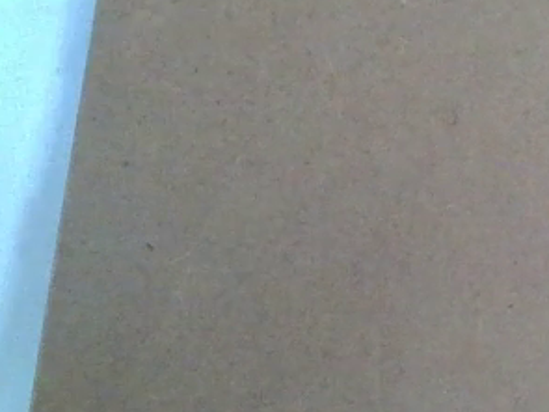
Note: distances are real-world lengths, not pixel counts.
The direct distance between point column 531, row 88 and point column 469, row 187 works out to 2.8 centimeters.
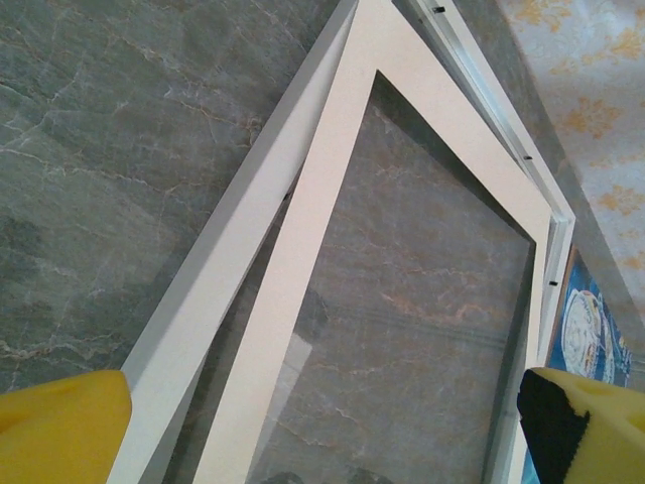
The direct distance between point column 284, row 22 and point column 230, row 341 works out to 17.5 centimeters.
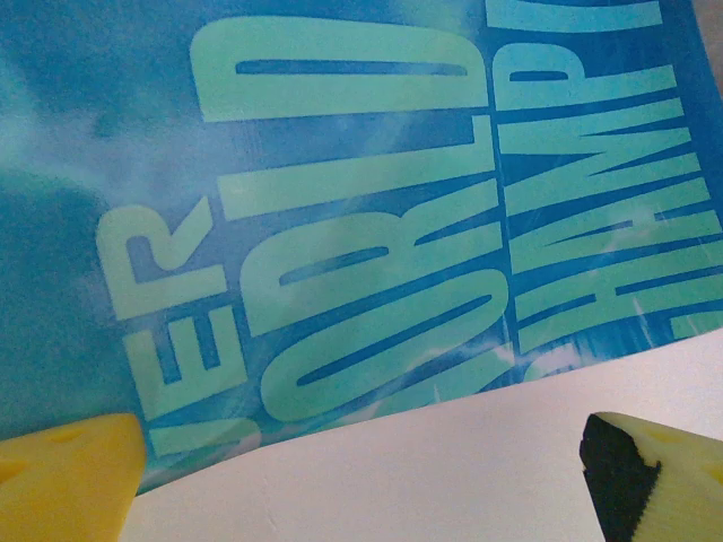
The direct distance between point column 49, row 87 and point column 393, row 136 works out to 8.7 centimeters.
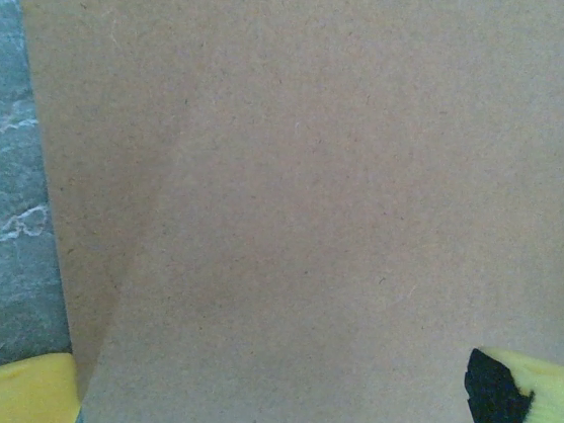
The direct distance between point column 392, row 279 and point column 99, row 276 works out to 8.8 centimeters.
